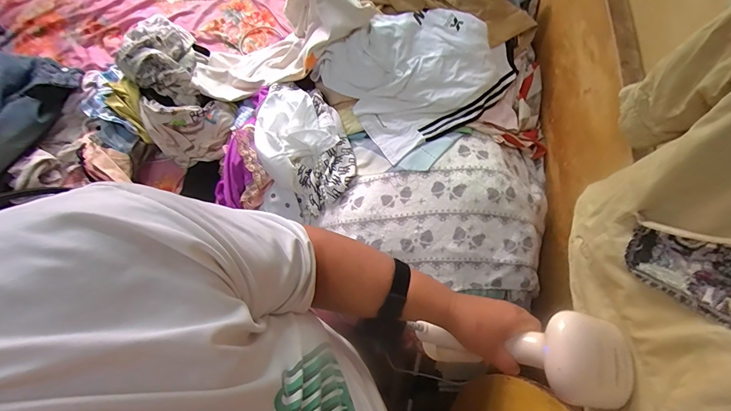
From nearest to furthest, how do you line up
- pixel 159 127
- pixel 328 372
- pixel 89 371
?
pixel 89 371 < pixel 328 372 < pixel 159 127

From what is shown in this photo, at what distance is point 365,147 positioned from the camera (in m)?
0.809

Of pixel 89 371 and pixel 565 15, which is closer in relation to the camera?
pixel 89 371

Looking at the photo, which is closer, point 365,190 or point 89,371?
point 89,371

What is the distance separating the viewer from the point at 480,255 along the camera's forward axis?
2.269 ft

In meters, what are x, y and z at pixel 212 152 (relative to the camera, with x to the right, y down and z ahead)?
(-0.415, -0.145, 0.916)

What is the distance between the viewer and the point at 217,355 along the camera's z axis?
0.205m

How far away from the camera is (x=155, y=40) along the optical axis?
2.491 feet

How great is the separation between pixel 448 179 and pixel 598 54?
0.376m

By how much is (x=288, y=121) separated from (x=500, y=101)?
0.497 meters

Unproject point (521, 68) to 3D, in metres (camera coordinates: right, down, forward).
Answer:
(0.386, -0.340, 0.840)

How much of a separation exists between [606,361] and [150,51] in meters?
0.984

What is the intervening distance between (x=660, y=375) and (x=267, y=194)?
77.2 cm

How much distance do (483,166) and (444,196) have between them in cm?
10.6

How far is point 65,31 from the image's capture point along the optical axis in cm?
78.6

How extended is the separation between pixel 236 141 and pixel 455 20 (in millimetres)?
577

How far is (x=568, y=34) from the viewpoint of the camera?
2.503 ft

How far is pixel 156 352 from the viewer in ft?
0.593

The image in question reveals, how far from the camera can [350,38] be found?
0.746 metres

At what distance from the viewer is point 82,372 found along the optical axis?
15.9 centimetres

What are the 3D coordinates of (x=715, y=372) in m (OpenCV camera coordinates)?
(0.327, 0.156, 0.317)

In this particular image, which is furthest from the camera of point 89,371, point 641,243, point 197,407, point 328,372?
point 641,243
